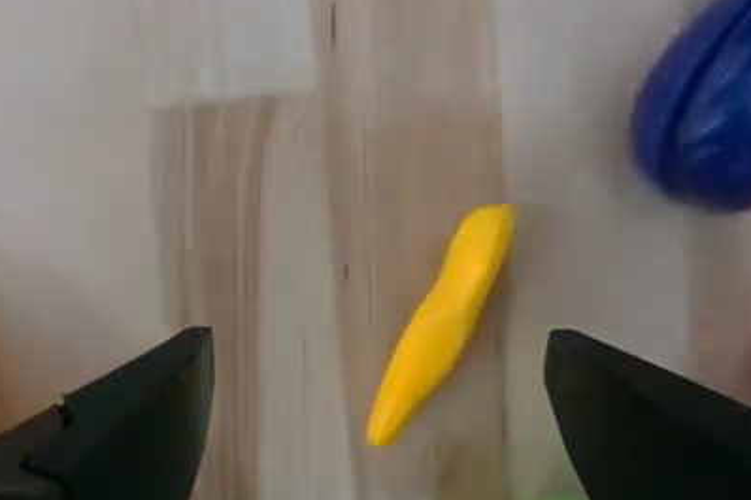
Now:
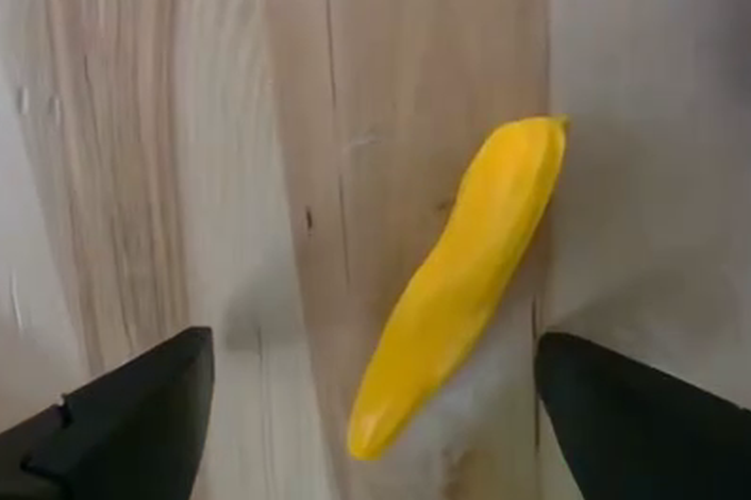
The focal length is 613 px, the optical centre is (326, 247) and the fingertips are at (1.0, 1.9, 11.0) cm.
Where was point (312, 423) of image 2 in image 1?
[340, 424]
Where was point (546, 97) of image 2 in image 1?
[502, 196]
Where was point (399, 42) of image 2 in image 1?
[408, 160]
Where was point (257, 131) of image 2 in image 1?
[314, 212]
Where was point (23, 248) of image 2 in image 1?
[143, 284]
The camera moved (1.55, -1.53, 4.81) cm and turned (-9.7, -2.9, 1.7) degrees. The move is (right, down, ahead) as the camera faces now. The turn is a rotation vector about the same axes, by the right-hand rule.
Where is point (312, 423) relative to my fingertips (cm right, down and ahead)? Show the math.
Match in image 1: (340, 424)
Lens distortion: small
Without the rotation = (340, 424) rotated by (9.7, 2.9, -1.7) degrees = (374, 315)
Parallax in y = 315 − 423 = -108 px
Pixels from centre = 315 − 247 = 68 px
Depth = (focal length × move down − pixels from centre × move ahead) ÷ parallax = (613 × (-1.53) − 68 × 4.81) ÷ (-108) = (-937.89 − 327.08) ÷ (-108) = -1264.97 ÷ (-108) = 11.7 cm
Right of the camera = (x − centre x) × depth ÷ focal length = (312 − 326) × 11.7 ÷ 613 = -0.3 cm
Down from the camera = (y − centre y) × depth ÷ focal length = (423 − 247) × 11.7 ÷ 613 = 3.4 cm
From the fingertips = (right, down, depth) − fingertips = (-0.3, 3.4, 11.7) − (1.0, 1.9, 11.0) = (-1.3, 1.5, 0.7) cm
Would closing now pinch that exact spot? maybe
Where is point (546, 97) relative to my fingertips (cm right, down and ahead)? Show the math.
Match in image 1: (502, 196)
Lens distortion: small, but the point shifts too little to triangulate reliably
Depth by eye ≈ 9.8 cm
Right of the camera = (x − centre x) × depth ÷ focal length = (546 − 326) × 9.8 ÷ 613 = 3.5 cm
Down from the camera = (y − centre y) × depth ÷ focal length = (97 − 247) × 9.8 ÷ 613 = -2.4 cm
From the fingertips = (right, down, depth) − fingertips = (3.5, -2.4, 9.8) − (1.0, 1.9, 11.0) = (2.5, -4.3, -1.2) cm
Would closing now pinch that exact spot? no
